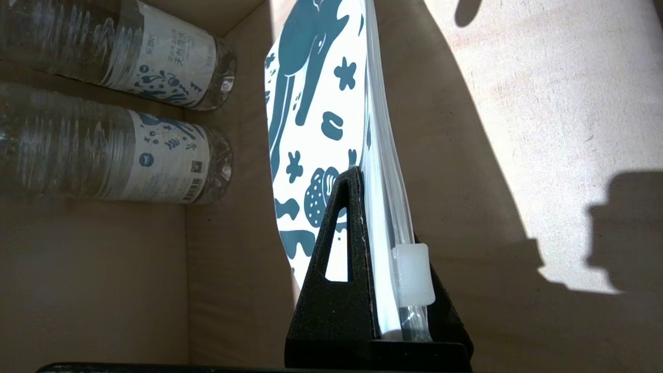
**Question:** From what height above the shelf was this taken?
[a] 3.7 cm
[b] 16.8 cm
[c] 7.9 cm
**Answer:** b

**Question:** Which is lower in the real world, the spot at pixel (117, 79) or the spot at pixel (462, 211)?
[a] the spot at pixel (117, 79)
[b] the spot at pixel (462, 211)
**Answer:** b

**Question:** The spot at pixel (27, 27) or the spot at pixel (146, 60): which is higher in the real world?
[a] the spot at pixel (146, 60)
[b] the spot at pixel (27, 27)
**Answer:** b

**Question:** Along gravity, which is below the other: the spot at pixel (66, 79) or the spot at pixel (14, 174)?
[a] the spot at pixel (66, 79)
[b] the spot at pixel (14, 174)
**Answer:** a

